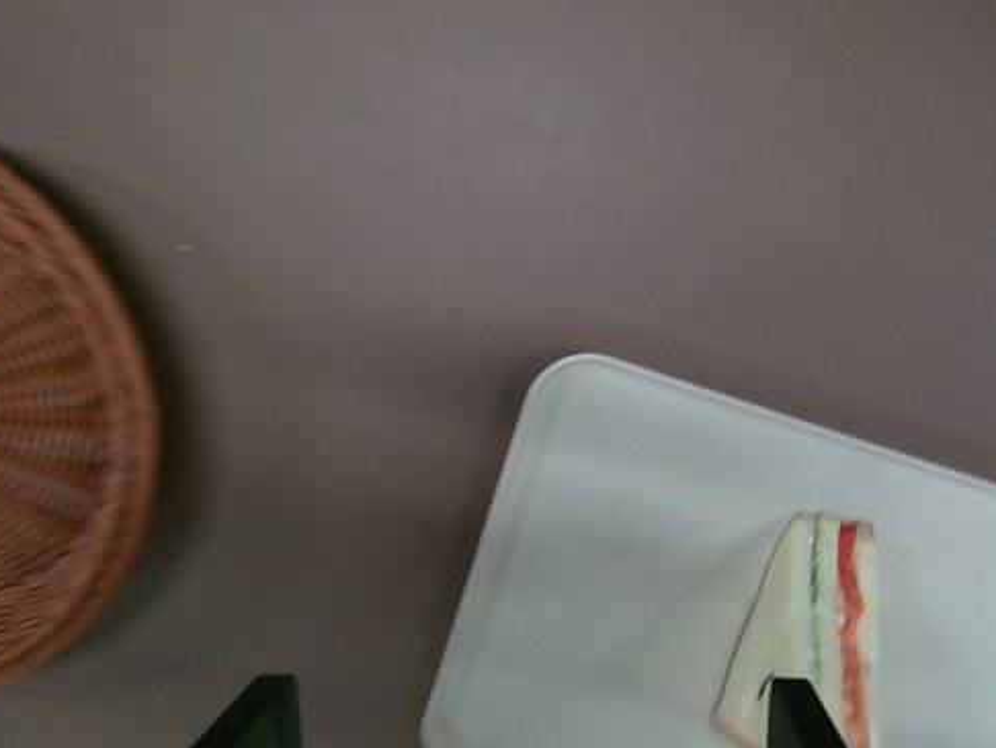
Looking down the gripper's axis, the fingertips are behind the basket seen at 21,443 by 0.250 m.
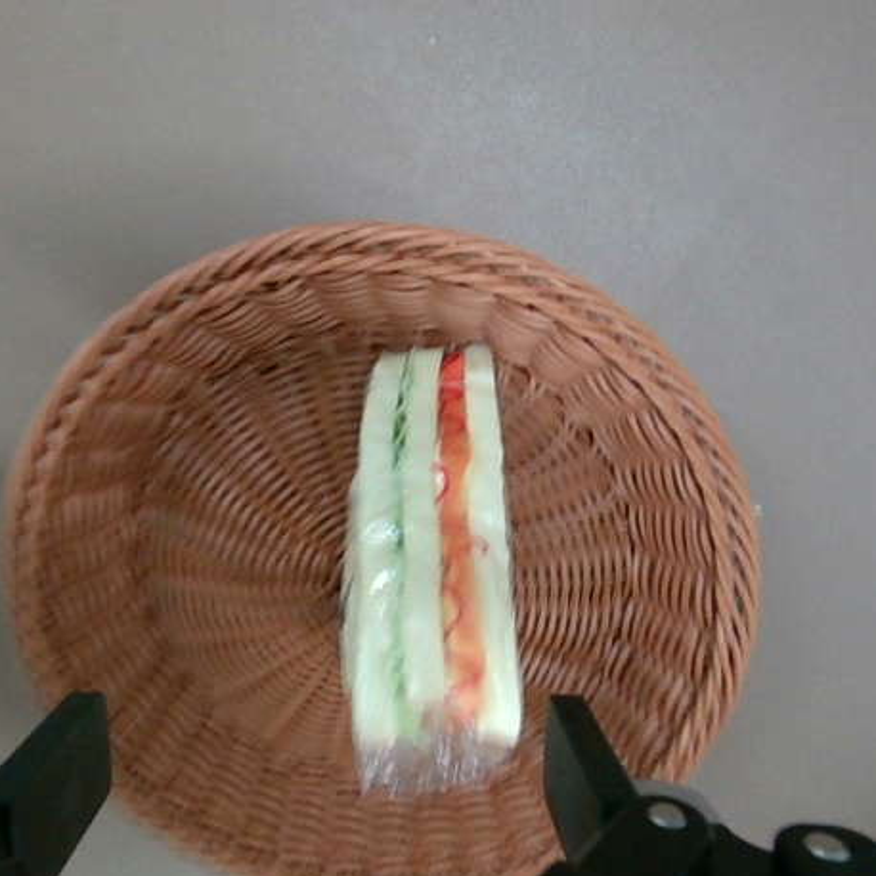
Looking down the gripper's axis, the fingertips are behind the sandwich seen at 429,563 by 0.077 m.
